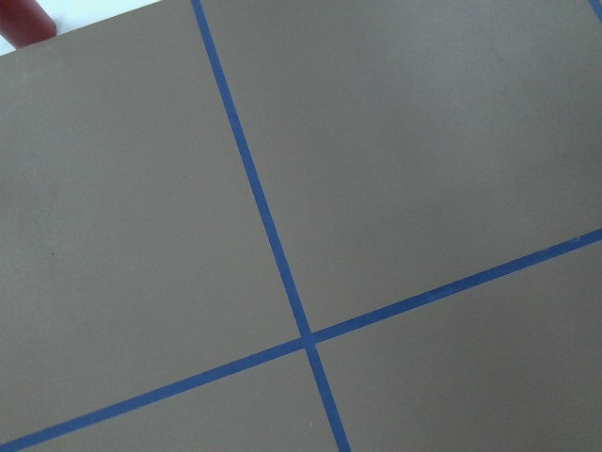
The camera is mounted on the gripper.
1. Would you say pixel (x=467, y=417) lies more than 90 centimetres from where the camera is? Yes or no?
No.
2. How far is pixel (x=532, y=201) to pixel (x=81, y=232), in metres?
0.441 metres or so.
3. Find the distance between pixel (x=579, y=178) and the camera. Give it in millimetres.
About 420 millimetres from the camera.
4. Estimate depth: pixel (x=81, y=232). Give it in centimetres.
Its depth is about 43.5 centimetres.
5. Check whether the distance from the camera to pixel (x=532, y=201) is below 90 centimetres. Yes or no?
Yes.
